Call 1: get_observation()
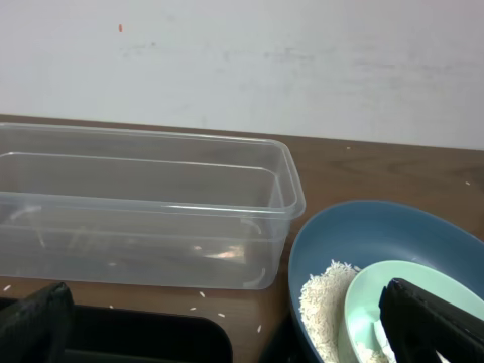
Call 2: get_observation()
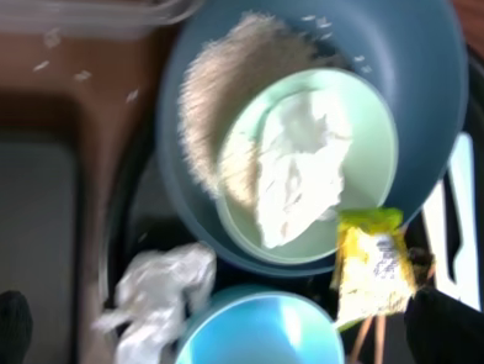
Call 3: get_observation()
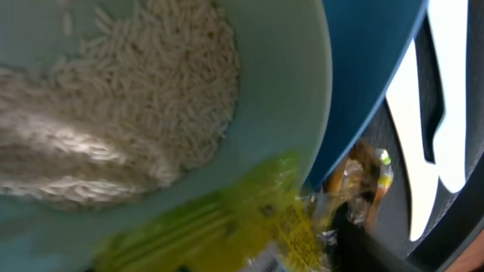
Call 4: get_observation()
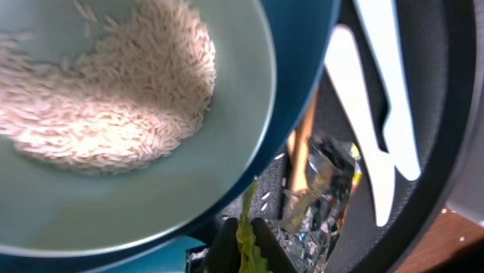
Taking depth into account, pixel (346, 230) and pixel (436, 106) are 0.115 m apart.
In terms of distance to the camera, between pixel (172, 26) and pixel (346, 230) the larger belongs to pixel (346, 230).
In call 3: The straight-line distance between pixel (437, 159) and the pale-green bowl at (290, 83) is 0.135 m.
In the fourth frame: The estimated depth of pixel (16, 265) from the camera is 0.098 m.
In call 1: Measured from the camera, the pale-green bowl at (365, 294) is 0.268 m away.
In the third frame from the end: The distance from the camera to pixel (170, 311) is 0.249 m.
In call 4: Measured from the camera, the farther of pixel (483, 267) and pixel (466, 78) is pixel (483, 267).
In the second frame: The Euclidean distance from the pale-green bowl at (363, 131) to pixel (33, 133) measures 0.208 m.
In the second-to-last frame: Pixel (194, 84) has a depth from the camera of 0.099 m.
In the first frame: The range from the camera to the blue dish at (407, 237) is 0.314 m.
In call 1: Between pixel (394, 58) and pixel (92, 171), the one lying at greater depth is pixel (394, 58).
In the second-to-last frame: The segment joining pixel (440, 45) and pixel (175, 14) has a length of 0.122 m.
